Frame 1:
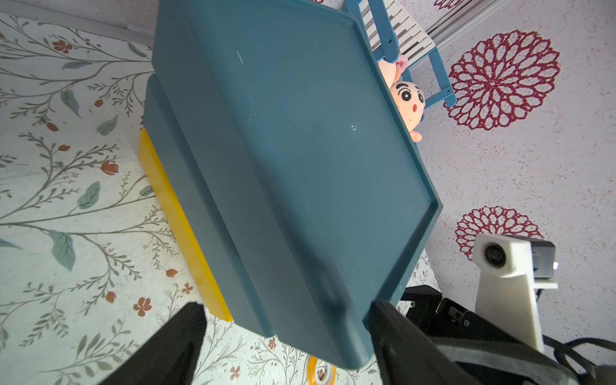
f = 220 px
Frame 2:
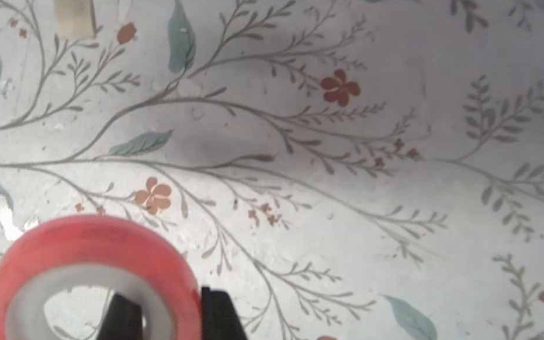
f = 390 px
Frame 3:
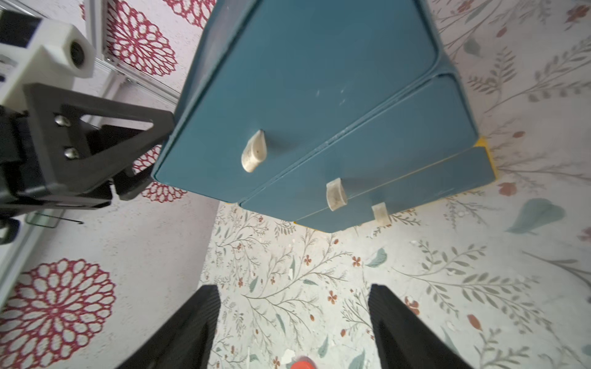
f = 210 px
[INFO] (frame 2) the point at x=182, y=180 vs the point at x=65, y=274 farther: point at x=182, y=180
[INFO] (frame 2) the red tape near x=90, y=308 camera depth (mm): 179
